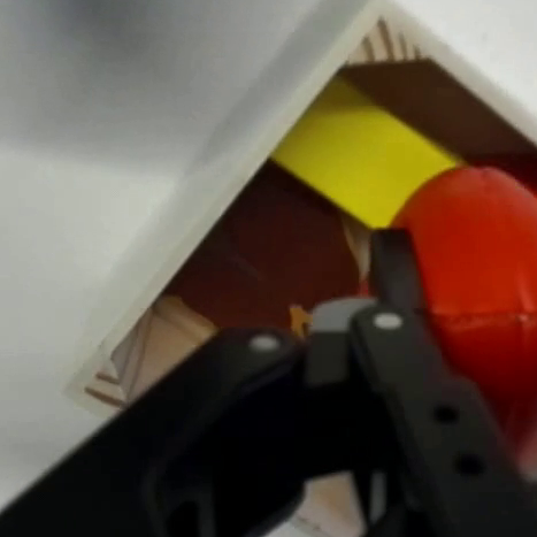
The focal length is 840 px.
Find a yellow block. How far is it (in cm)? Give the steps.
Position in the image: (361, 158)
Opposite edges: (334, 204), (395, 117)
Size in pixels = √((395 - 334)² + (204 - 117)²) = 106 px
True size ≈ 3.0 cm
Depth = focal length · true size / size in pixels = 840 · 3.0 / 106 = 23.8 cm
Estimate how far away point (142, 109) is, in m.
0.260
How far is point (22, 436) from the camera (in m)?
0.299
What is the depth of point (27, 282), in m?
0.278
